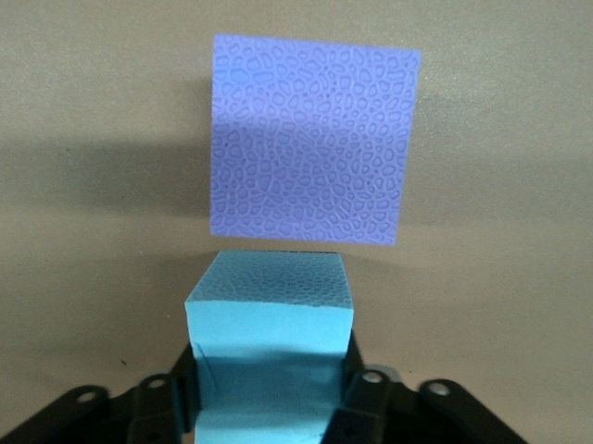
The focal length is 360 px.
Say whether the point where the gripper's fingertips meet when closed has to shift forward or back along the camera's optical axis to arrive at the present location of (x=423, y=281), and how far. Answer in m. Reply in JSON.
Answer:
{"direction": "forward", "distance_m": 0.019}

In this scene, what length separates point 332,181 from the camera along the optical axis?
4.10 inches

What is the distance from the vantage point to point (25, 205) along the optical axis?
16.7cm

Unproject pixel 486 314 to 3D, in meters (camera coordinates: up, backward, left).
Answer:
(-0.048, -0.188, -0.099)

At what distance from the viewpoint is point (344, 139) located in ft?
0.332

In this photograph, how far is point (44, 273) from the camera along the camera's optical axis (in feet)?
0.574

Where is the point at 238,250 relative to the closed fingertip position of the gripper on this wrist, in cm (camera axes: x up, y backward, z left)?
(4.7, -1.1, 1.8)

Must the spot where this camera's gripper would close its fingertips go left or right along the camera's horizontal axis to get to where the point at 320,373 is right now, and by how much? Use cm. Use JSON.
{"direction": "right", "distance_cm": 1.8}

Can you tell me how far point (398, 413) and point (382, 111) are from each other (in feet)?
0.284

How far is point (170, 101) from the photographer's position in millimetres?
157

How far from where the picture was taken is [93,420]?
10.2 cm

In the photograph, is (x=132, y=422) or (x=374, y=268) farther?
(x=374, y=268)

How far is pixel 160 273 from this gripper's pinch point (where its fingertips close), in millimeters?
69

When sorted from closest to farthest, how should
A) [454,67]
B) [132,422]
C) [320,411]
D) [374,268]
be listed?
1. [132,422]
2. [320,411]
3. [454,67]
4. [374,268]

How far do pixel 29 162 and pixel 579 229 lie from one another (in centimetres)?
26.6

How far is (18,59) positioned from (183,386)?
0.152m

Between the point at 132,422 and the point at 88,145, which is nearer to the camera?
the point at 132,422

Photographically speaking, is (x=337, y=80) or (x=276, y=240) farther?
(x=276, y=240)

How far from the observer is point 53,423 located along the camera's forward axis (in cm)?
9.7

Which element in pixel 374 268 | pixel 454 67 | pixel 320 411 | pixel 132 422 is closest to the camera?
pixel 132 422

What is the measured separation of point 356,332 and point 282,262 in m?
0.061

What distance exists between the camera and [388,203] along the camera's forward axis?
0.350 ft

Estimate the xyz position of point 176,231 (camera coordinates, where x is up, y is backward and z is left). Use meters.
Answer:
(-0.004, -0.172, 0.059)

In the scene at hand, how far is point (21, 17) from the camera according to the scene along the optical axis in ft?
0.483

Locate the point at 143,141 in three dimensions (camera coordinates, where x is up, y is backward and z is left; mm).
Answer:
(37, -161, 70)

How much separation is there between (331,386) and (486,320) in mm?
107

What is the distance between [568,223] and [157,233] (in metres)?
0.203
